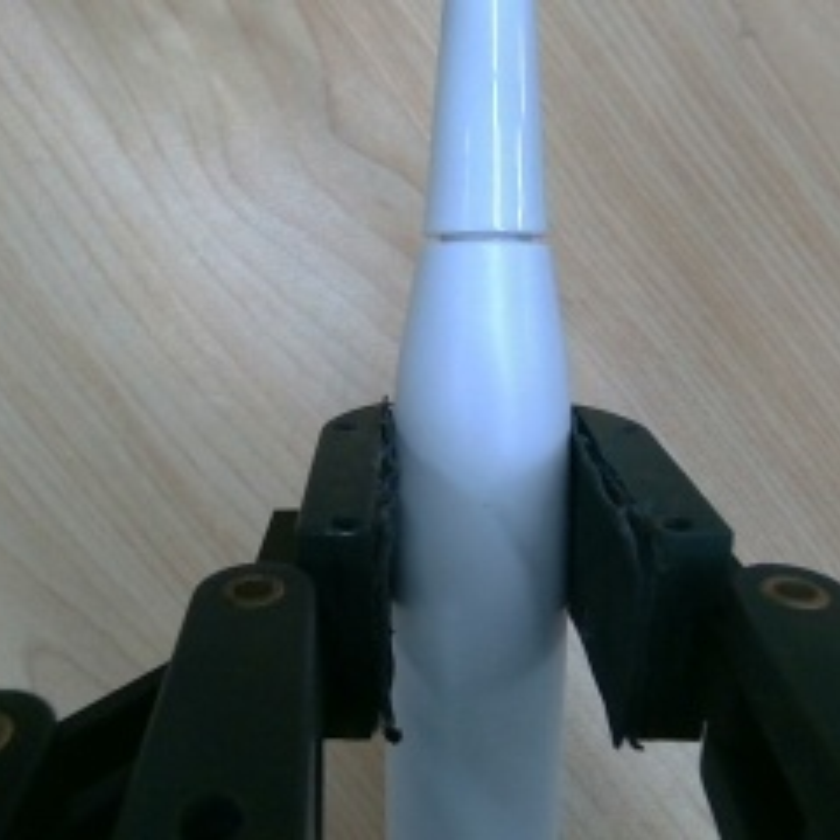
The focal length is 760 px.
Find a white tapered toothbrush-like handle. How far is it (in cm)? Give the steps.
Location: (481, 411)
Opposite edges: (396, 418), (568, 422)
Size in pixels = sqrt((568 - 396)^2 + (422 - 418)^2) = 172 px
Actual size ≈ 2.1 cm
Depth = focal length * actual size / size in pixels = 760 * 2.1 / 172 = 9.3 cm
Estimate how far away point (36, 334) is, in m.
0.161
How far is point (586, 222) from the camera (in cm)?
17.4
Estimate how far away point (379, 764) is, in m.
0.158
